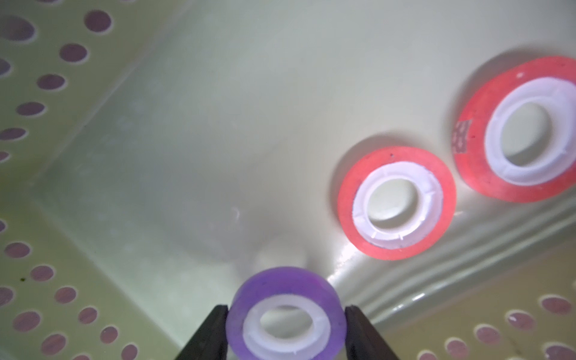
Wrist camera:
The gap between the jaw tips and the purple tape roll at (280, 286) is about 0.9in.
